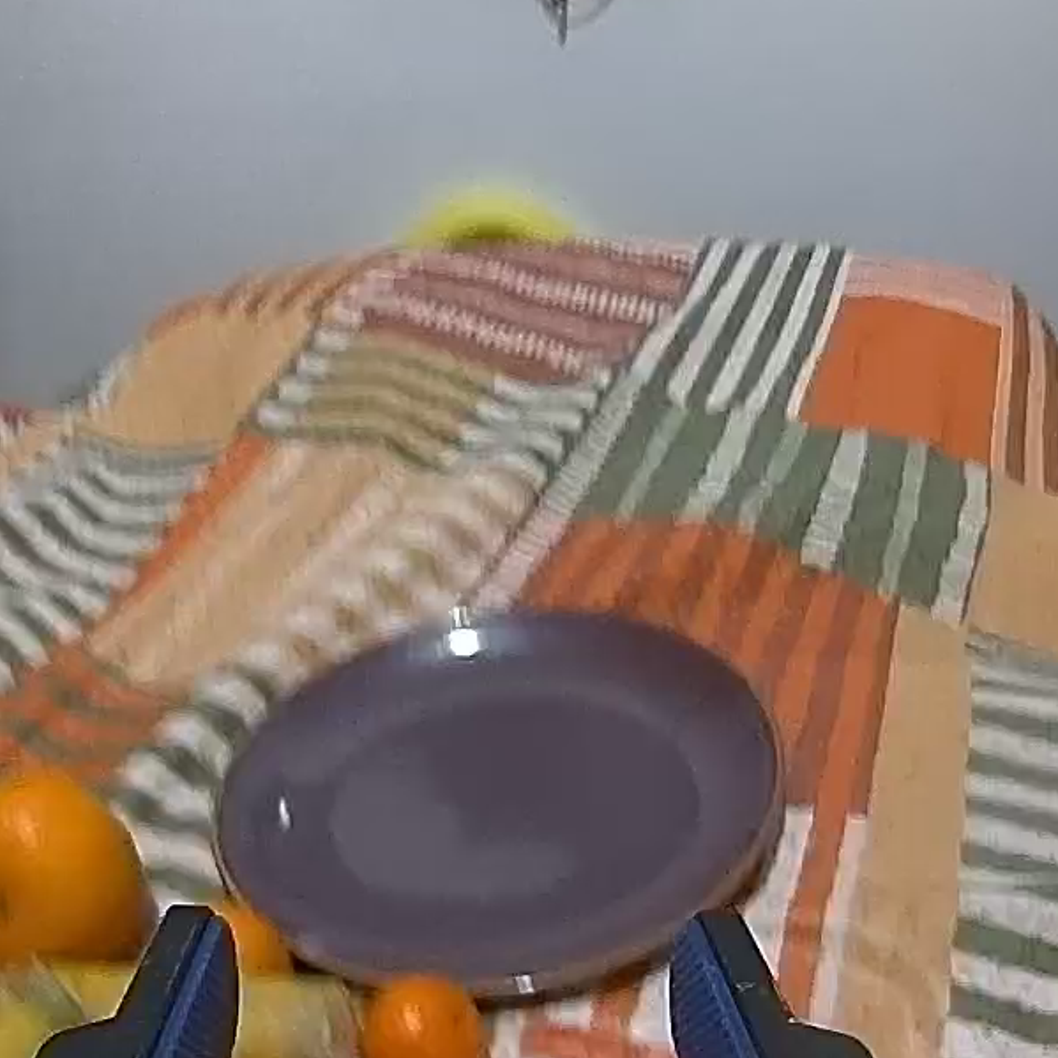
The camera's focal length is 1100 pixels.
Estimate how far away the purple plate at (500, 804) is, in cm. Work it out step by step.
Actual size ≈ 18.7 cm
Opposite edges: (218, 853), (781, 766)
Apparent size = √((781 − 218)² + (853 − 766)²) = 570 px
Distance from the camera = focal length × actual size ÷ apparent size = 1100 × 18.7 ÷ 570 = 36.1 cm
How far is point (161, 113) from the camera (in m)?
1.372
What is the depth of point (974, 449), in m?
0.548
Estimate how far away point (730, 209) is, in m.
1.285
